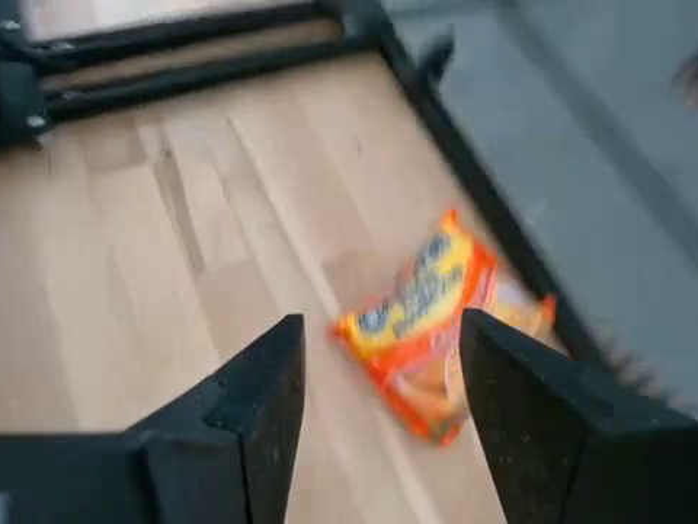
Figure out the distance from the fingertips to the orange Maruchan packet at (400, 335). 0.209 meters
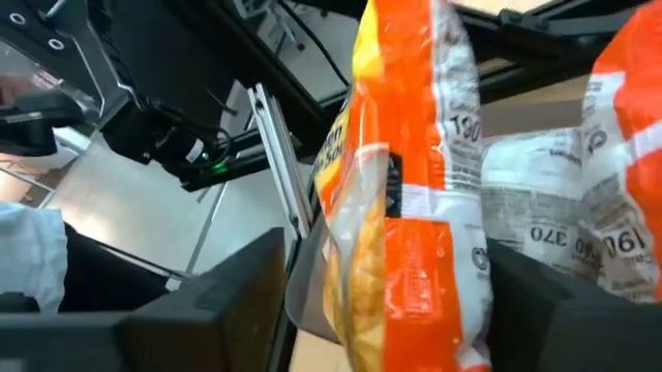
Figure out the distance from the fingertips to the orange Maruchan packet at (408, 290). 0.045 meters
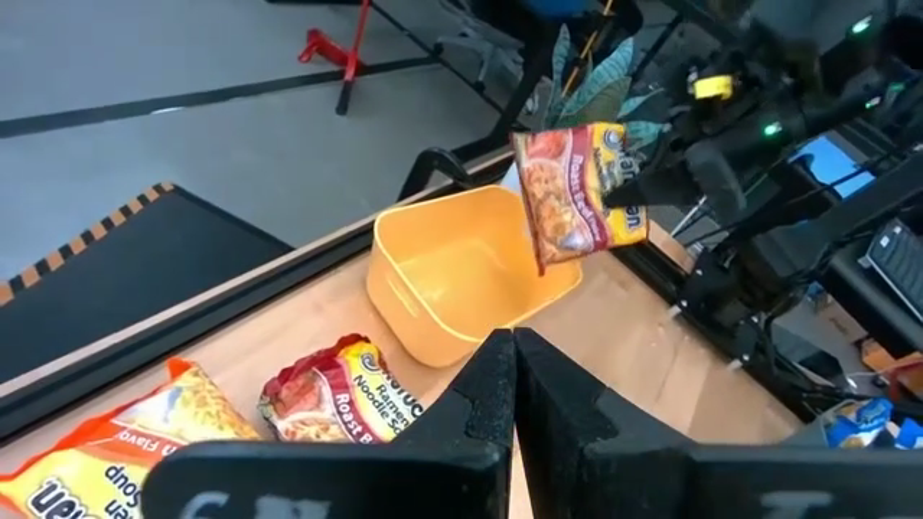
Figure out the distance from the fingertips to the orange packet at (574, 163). 0.350 meters
